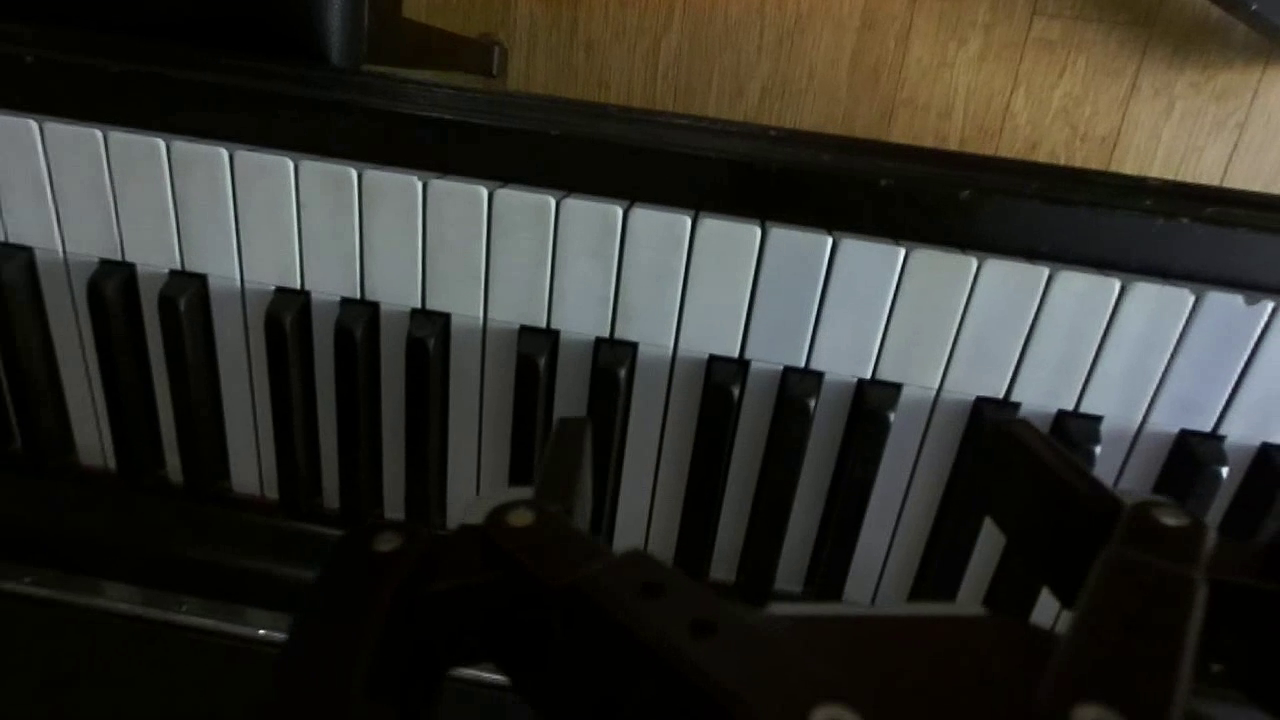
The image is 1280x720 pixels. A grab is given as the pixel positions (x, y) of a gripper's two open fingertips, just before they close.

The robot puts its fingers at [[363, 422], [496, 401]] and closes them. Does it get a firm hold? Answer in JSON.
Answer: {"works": false, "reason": "blocked"}

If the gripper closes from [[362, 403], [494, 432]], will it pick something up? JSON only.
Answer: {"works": false, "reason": "blocked"}

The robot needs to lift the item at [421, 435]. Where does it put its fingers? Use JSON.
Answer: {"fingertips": [[396, 403], [461, 420]]}

